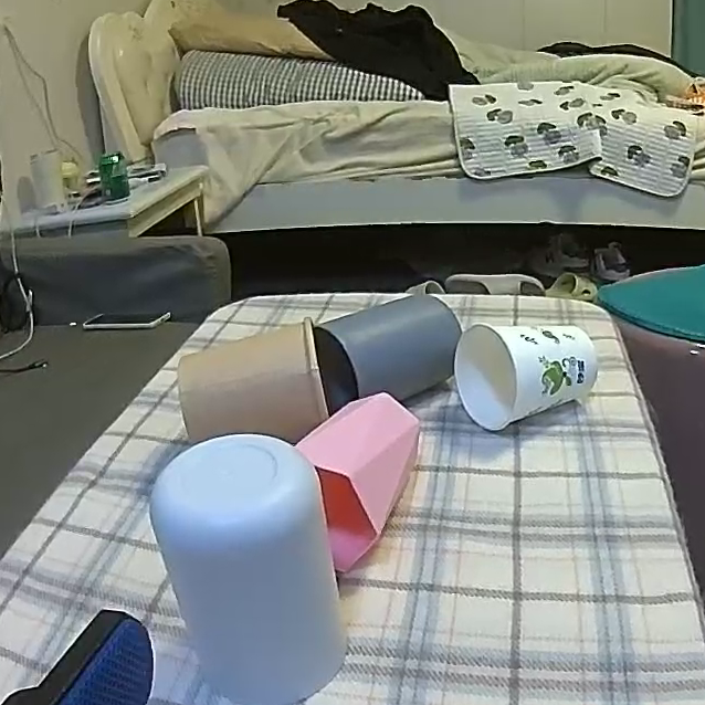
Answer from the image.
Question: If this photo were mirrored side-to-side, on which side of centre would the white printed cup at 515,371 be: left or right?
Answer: left

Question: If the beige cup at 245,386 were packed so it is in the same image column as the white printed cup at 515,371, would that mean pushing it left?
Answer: no

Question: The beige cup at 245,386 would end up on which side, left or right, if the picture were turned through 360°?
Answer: left

